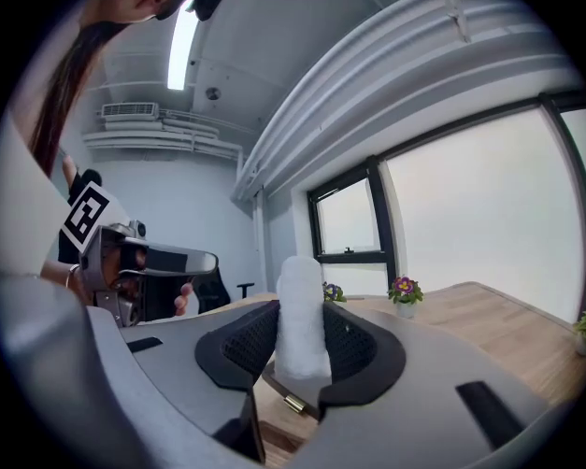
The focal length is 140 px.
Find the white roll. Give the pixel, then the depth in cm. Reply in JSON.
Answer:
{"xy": [301, 309], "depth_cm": 9.5}

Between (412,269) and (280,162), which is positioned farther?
(280,162)

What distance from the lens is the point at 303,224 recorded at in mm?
1689

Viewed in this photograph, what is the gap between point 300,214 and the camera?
1687 millimetres

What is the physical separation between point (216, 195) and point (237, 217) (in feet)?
1.637

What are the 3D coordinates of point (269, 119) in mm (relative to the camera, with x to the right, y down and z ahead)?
(-374, -1759, 1782)

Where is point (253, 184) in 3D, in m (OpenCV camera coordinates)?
(-0.534, -0.675, 1.816)

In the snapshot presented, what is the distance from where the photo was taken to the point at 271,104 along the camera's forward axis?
171.3cm

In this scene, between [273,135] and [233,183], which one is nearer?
[273,135]

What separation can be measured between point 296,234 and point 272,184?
84.6cm

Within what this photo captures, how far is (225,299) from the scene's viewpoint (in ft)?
5.152

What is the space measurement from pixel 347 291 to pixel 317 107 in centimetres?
167.2

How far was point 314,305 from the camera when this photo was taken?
98 mm

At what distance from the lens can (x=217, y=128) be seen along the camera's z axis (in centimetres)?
188.7

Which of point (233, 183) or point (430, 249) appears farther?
point (233, 183)

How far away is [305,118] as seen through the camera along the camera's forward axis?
88.0cm

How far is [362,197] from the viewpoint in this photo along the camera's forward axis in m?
1.231

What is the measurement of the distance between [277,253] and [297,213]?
0.670m
